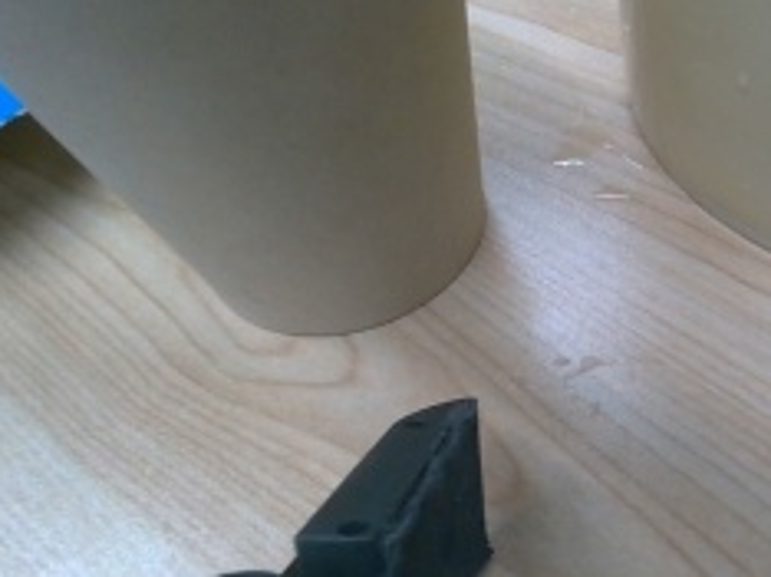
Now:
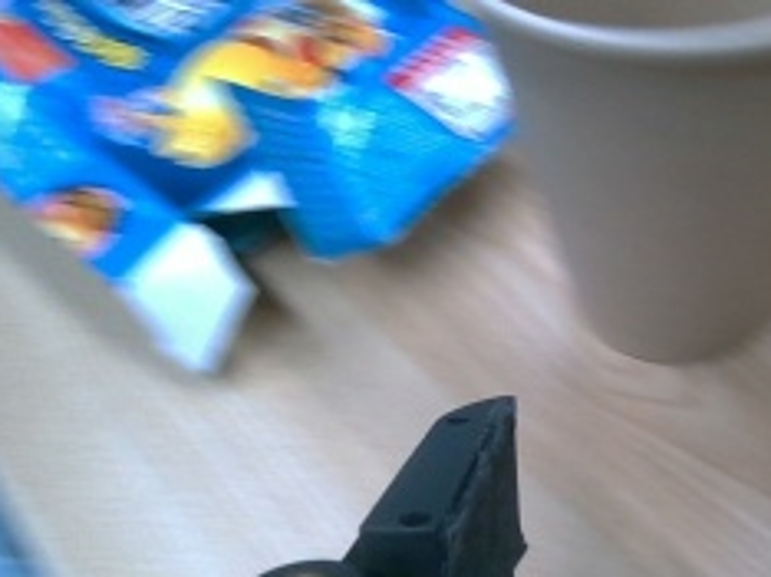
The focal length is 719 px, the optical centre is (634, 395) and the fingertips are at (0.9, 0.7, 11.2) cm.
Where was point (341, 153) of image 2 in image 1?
out of view
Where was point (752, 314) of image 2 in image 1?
[445, 266]
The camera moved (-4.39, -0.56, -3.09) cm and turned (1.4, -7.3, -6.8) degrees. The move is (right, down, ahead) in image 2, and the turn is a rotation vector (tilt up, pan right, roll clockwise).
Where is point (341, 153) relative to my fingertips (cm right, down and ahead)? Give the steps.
Same point in image 1: out of view, so can't triangulate
Depth by eye ~ 16.8 cm
Right of the camera = (x - centre x) * depth / focal length = (341 - 634) * 16.8 / 719 = -6.8 cm
Down from the camera = (y - centre y) * depth / focal length = (153 - 395) * 16.8 / 719 = -5.7 cm
Offset = (right, down, depth) - fingertips = (-6.8, -5.7, 16.8) - (0.9, 0.7, 11.2) = (-7.7, -6.4, 5.6) cm
Between the fingers? no
